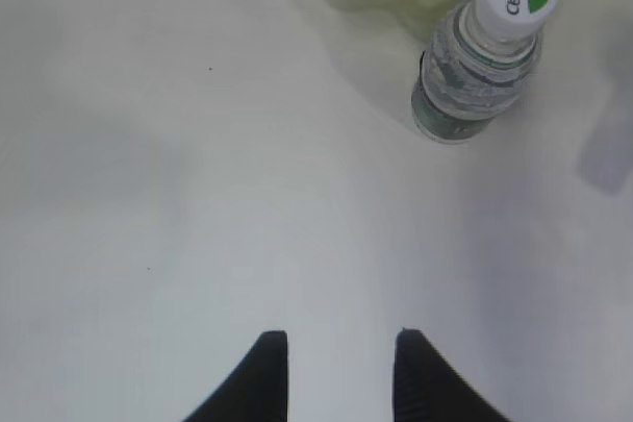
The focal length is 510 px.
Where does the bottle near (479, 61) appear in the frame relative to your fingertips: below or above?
above
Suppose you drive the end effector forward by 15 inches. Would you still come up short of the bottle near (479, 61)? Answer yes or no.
no
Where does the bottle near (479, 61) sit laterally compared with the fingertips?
6.9 centimeters right
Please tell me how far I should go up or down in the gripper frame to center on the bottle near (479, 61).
6.4 centimeters up
